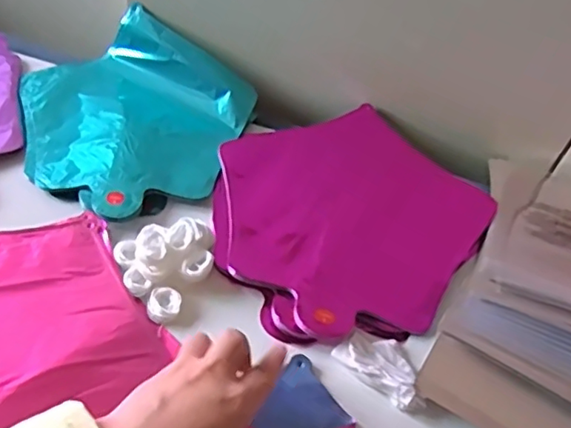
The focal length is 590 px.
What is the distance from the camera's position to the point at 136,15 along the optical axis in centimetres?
63.8

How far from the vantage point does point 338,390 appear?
439mm

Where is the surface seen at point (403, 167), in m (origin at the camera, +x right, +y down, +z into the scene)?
(0.107, -0.043, 0.588)

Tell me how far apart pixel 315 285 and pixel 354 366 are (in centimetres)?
7.0

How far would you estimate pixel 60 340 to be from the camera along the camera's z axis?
0.412 metres

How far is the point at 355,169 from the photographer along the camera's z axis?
578mm

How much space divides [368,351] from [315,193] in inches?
6.27

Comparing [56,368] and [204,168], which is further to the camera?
[204,168]

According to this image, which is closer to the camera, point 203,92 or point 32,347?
point 32,347

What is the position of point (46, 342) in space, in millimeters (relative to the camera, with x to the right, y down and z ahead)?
(-175, 95, 409)

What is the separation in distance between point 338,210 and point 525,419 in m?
0.210

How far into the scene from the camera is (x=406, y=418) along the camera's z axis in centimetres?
43.4

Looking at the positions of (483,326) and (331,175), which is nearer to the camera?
(483,326)

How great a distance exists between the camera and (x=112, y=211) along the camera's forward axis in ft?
1.616

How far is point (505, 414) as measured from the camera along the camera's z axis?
44.9 cm

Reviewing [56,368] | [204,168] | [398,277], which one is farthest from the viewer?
[204,168]

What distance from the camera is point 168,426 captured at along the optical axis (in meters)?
0.312

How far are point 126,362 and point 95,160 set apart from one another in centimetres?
21.0

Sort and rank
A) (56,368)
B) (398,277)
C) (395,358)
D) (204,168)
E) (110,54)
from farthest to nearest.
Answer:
1. (110,54)
2. (204,168)
3. (398,277)
4. (395,358)
5. (56,368)

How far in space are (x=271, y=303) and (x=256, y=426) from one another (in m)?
0.100

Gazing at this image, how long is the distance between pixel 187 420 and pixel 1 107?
0.416 m

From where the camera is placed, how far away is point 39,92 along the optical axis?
60.8 centimetres

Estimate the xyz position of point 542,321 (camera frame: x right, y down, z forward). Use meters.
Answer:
(0.190, 0.082, 0.492)
